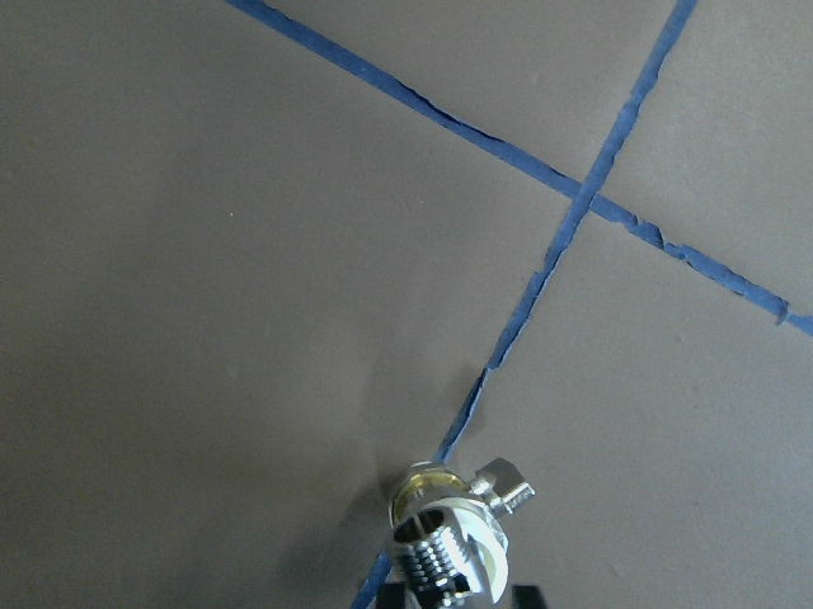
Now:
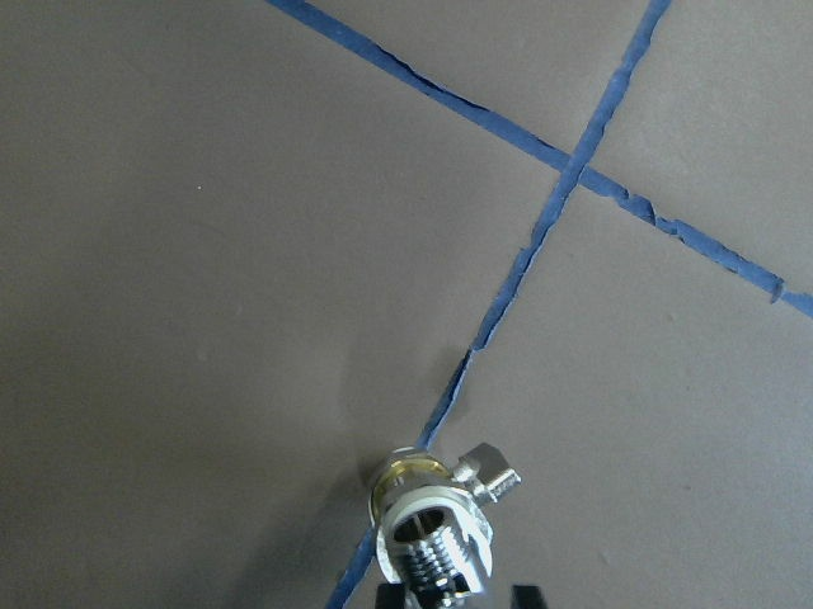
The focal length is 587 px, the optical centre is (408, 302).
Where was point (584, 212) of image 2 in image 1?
[596, 238]
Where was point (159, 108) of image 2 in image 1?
[195, 140]
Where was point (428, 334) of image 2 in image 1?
[446, 353]
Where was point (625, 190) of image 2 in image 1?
[634, 217]
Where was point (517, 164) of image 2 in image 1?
[531, 192]
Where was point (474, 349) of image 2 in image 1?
[490, 368]
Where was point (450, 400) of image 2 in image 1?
[466, 416]
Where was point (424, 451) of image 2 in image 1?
[443, 465]
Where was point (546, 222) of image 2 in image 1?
[559, 247]
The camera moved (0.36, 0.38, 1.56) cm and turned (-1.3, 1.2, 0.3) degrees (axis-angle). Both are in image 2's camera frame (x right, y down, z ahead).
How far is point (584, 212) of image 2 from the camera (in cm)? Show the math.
Match in image 1: (596, 238)
Lens distortion: small
With the camera's turn undone = (596, 238) rotated by (1.3, -1.2, -0.3) degrees = (583, 224)
Disparity in y = 224 - 212 = 12 px
Pixels from centre = 224 - 302 = -78 px
Depth = (focal length × move down - pixels from centre × move ahead) / disparity = (587 × 0.38 - (-78) × 1.56) / 12 = (223.06 - (-121.68)) / 12 = 344.74 / 12 = 28.7 cm
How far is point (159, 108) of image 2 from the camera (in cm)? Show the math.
Match in image 1: (195, 140)
Lens distortion: small
With the camera's turn undone = (195, 140) rotated by (1.3, -1.2, -0.3) degrees = (179, 125)
Disparity in x = 179 - 159 = 20 px
Pixels from centre = 179 - 408 = -229 px
Depth = (focal length × move right - pixels from centre × move ahead) / disparity = (587 × 0.36 - (-229) × 1.56) / 20 = (211.32 - (-357.24)) / 20 = 568.56 / 20 = 28.4 cm
